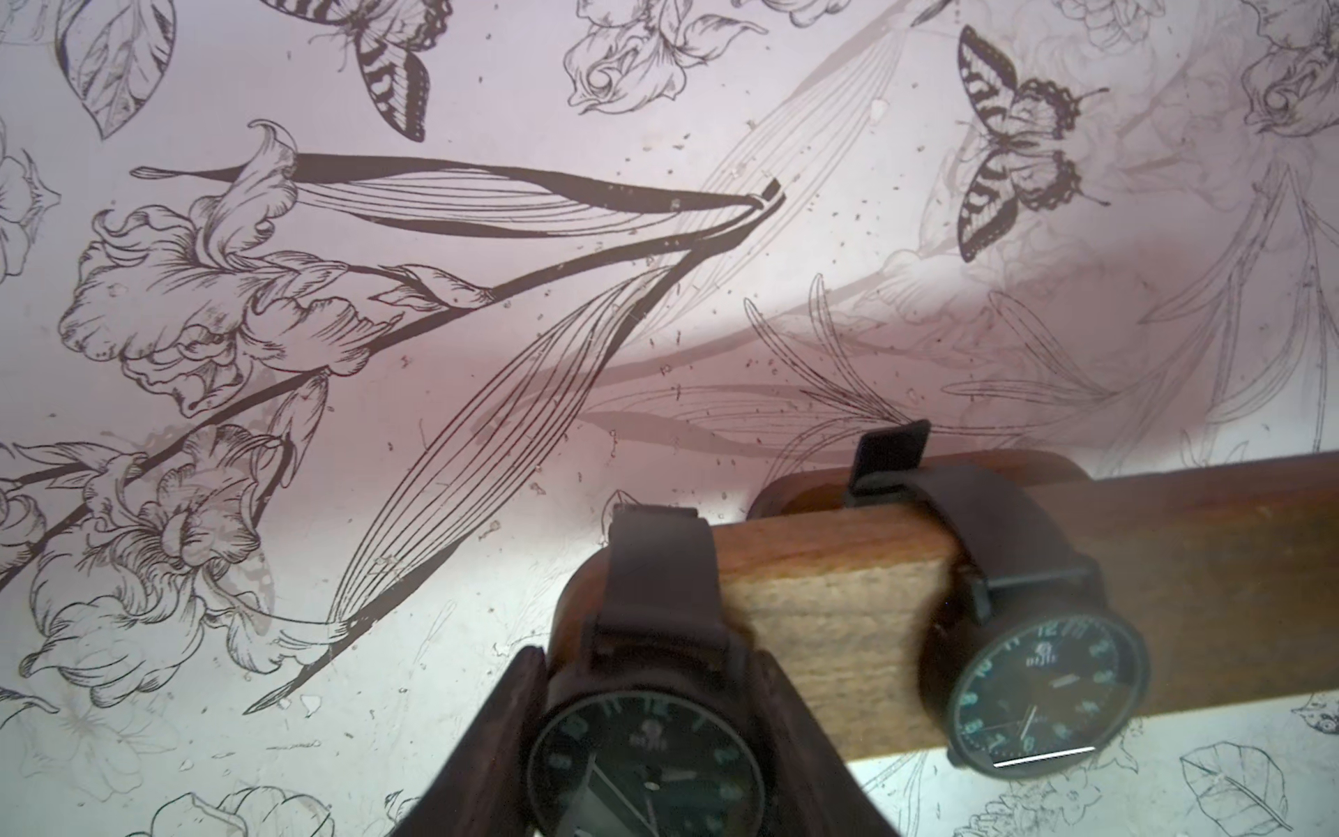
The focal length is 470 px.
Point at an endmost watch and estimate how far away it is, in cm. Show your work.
Location: (644, 762)
Edge pixels: (551, 671), (747, 671)
Span in pixels = 747 - 551 = 196 px
Actual span ~ 3.1 cm
Distance from the camera = focal length * actual span / span in pixels = 470 * 3.1 / 196 = 7.4 cm
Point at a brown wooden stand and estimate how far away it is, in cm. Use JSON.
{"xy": [816, 600], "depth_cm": 9.2}
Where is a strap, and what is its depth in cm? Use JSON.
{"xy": [1015, 545], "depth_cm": 9.1}
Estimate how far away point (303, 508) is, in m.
0.176
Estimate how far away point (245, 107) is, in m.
0.182
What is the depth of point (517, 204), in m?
0.184
